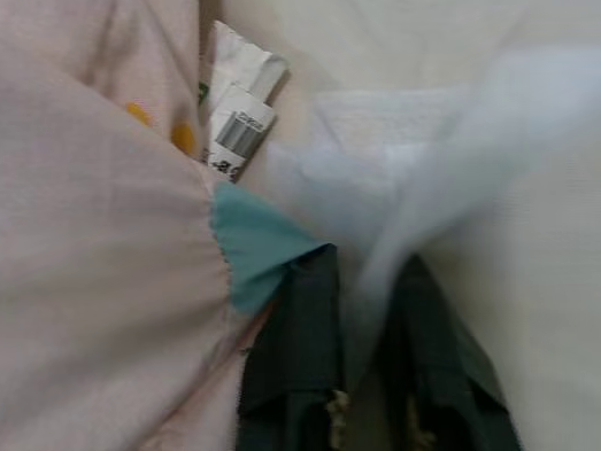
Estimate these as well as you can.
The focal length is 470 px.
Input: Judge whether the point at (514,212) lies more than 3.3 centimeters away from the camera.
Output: Yes.
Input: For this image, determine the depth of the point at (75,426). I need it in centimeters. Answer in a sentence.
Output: The image puts the point at (75,426) at a depth of 6.5 centimeters.
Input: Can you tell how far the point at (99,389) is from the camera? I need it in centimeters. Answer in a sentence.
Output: The point at (99,389) lies at roughly 6.8 centimeters from the camera.
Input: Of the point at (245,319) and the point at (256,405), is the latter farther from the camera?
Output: No.
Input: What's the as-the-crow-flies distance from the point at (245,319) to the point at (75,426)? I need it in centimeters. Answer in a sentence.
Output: The direct distance between the point at (245,319) and the point at (75,426) works out to 3.2 centimeters.
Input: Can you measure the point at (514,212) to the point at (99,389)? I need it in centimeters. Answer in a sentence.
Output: The Euclidean distance from the point at (514,212) to the point at (99,389) measures 7.3 centimeters.
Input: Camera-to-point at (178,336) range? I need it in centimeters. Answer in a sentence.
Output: The point at (178,336) appears at a camera distance of 7.8 centimeters.
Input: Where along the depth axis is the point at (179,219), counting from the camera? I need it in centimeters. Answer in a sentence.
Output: The distance between the lens and the point at (179,219) is 8.2 centimeters.
